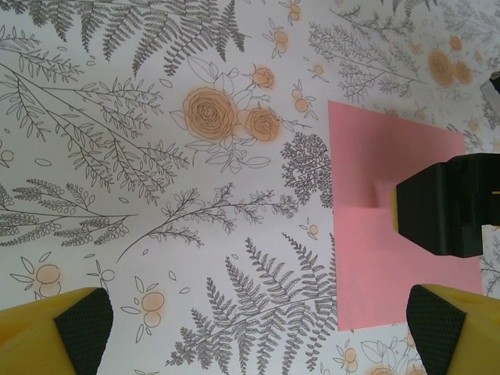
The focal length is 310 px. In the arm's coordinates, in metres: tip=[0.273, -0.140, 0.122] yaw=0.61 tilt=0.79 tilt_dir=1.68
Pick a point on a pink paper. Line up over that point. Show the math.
Pink paper: at (379, 148)
Going straight down, the gripper lands at: (181, 278)
Error right in the picture ≈ 0.178 m
Error up in the picture ≈ 0.108 m
Picture right, in the arm's axes = (cos(yaw), sin(yaw)) = (cos(0.61), sin(0.61)) = (0.820, 0.573)
Picture up, in the arm's axes = (-sin(yaw), cos(yaw)) = (-0.573, 0.820)
Move = error right · picture right + error up · picture up = 0.178 · (0.820, 0.573) + 0.108 · (-0.573, 0.820) = (0.084, 0.191) m
New position = tip + move = (0.273, -0.140) + (0.084, 0.191) = (0.357, 0.051) m
Length of the move = √(0.084² + 0.191²) = 0.209 m
Already lined up (within 0.02 m)? 0.209 ≥ 0.02, so no
